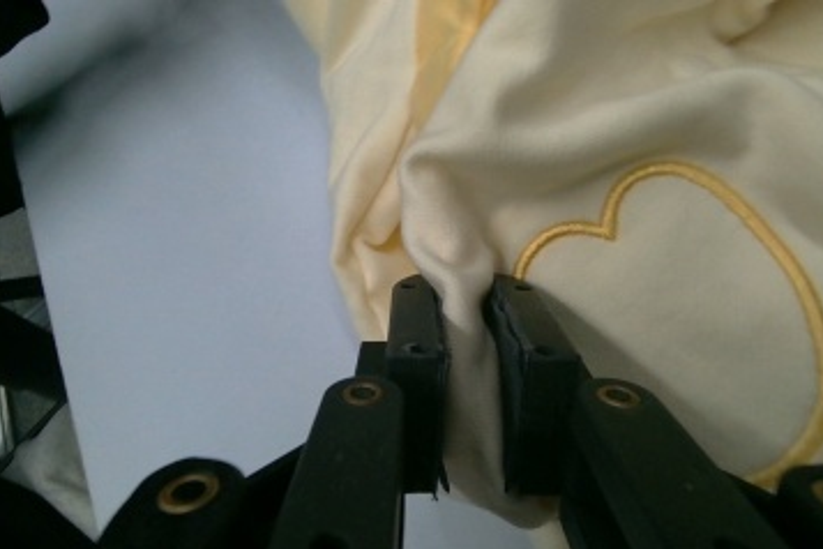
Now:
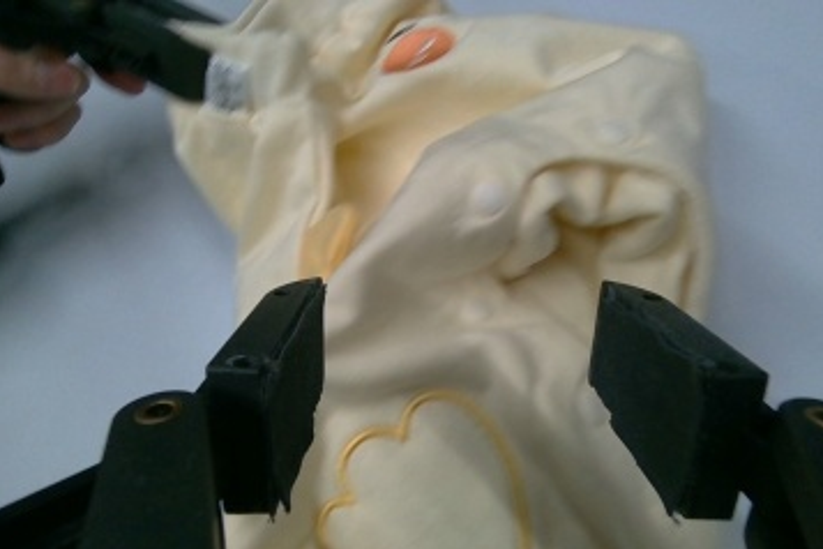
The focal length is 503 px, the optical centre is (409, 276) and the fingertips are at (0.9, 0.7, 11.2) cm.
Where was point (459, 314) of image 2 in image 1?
[673, 72]
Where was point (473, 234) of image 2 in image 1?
out of view
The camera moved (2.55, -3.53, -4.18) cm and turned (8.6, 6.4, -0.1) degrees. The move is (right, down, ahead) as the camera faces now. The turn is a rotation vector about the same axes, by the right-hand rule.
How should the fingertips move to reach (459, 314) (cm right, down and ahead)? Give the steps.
In image 1: (673, 72)
Lens distortion: small
With the camera's turn undone = (673, 72) rotated by (-8.6, -6.4, 0.1) degrees = (595, 163)
Shift in y = 163 − 314 = -151 px
Pixels from centre = 163 − 276 = -113 px
Depth = (focal length × move down − pixels from centre × move ahead) / shift = (503 × (-3.53) − (-113) × (-4.18)) / (-151) = (-1775.59 − 472.34) / (-151) = -2247.93 / (-151) = 14.9 cm
Right of the camera = (x − centre x) × depth / focal length = (459 − 409) × 14.9 / 503 = 1.5 cm
Down from the camera = (y − centre y) × depth / focal length = (314 − 276) × 14.9 / 503 = 1.1 cm
Offset = (right, down, depth) − fingertips = (1.5, 1.1, 14.9) − (0.9, 0.7, 11.2) = (0.6, 0.4, 3.7) cm
Between the fingers? no
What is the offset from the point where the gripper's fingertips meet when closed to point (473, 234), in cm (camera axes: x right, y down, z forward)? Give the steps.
In image 1: out of view, so can't triangulate
Depth ≈ 14.0 cm
Right of the camera = (x − centre x) × depth / focal length = (473 − 409) × 14.0 / 503 = 1.8 cm
Down from the camera = (y − centre y) × depth / focal length = (234 − 276) × 14.0 / 503 = -1.2 cm
Offset = (right, down, depth) − fingertips = (1.8, -1.2, 14.0) − (0.9, 0.7, 11.2) = (0.9, -1.9, 2.8) cm
Between the fingers? no
